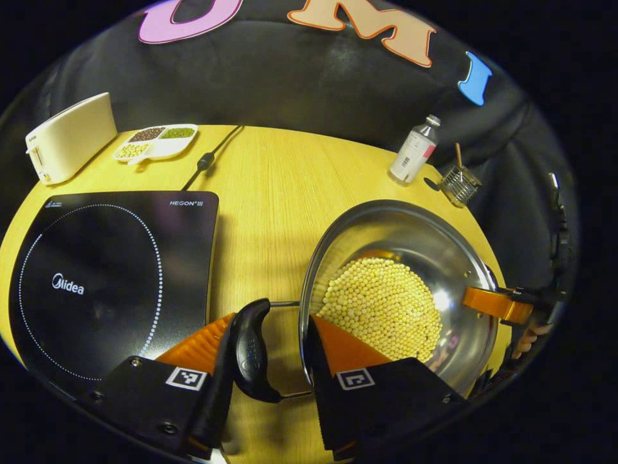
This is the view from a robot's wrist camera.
3D dist the round wooden table at (272, 187) to the divided dish at (155, 141): 263 mm
nearer item, the round wooden table at (272, 187) vs the steel pot at (401, 290): the steel pot
range delta the divided dish at (155, 141) minus the spot at pixel (207, 301): 144 mm
lens-to-induction cooktop at (111, 278) distance: 102 mm
the spot at pixel (157, 176) depth estimate: 236 mm
